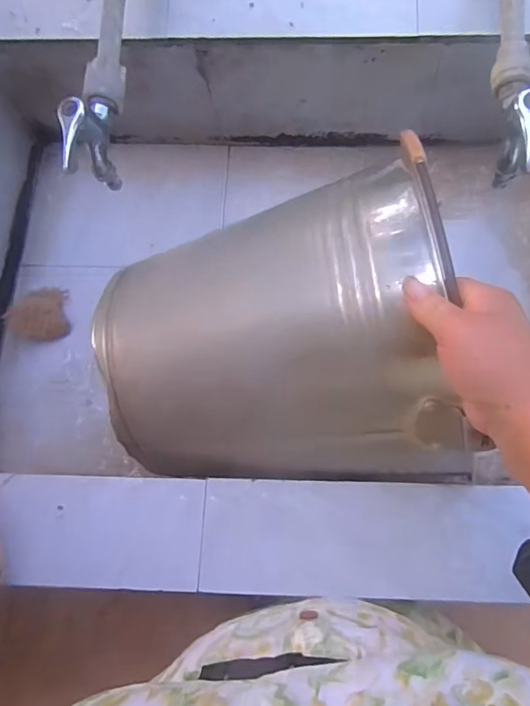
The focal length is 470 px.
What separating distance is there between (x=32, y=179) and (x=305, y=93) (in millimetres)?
443

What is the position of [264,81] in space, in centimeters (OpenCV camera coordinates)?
(0.2, -36.1, 61.8)

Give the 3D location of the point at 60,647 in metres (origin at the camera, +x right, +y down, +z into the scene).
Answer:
(-0.451, 0.658, 1.125)

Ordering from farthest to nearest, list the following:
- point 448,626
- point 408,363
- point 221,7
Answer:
point 221,7
point 448,626
point 408,363

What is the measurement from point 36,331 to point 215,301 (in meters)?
0.41

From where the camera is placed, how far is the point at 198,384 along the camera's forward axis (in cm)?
39.4

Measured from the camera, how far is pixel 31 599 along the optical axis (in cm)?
122.2

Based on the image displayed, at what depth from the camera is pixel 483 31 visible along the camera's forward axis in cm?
52.0

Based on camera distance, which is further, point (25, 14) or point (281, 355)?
point (25, 14)

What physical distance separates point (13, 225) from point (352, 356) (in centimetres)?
61.8

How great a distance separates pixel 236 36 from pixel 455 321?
479 millimetres

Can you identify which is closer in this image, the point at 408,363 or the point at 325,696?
the point at 325,696

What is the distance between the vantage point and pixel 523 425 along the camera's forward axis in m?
0.25

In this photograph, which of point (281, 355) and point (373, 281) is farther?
point (281, 355)

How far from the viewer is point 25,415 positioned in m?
0.68

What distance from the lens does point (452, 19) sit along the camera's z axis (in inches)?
20.90

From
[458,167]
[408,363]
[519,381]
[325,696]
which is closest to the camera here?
[325,696]

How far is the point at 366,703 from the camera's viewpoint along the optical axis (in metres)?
0.19

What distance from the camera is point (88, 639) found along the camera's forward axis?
110.9 cm

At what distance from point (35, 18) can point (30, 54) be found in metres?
0.04

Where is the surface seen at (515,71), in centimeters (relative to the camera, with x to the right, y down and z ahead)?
(22.7, -25.4, 39.9)

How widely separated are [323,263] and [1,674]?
1293 mm

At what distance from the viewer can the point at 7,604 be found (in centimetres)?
121.3
